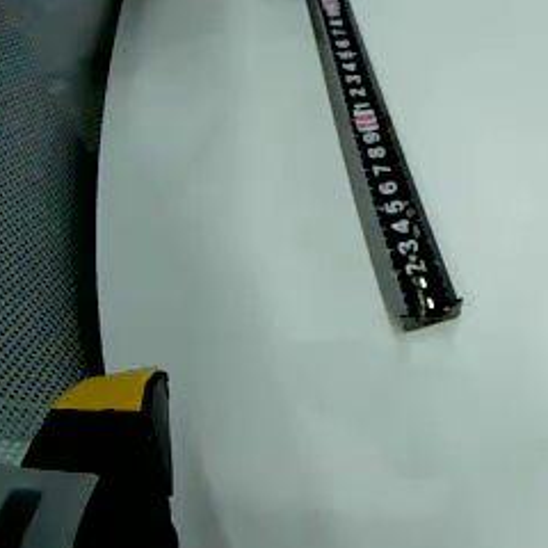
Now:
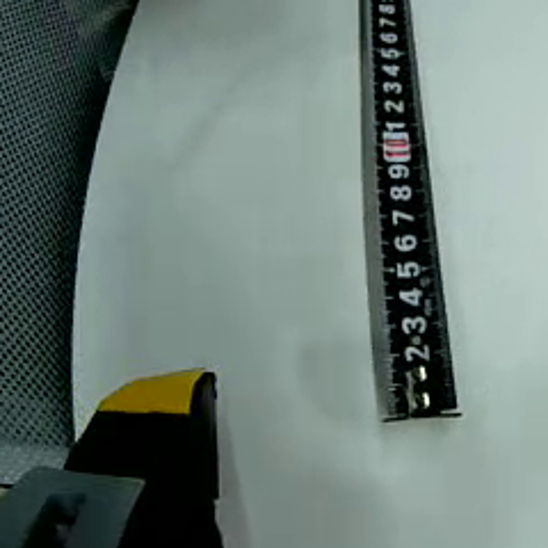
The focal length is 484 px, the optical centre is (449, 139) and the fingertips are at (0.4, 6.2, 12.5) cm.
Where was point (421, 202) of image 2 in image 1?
[408, 192]
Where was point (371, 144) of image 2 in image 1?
[352, 151]
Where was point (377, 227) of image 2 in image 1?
[375, 220]
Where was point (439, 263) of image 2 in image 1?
[438, 249]
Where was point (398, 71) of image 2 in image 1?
[360, 79]
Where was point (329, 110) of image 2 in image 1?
[302, 124]
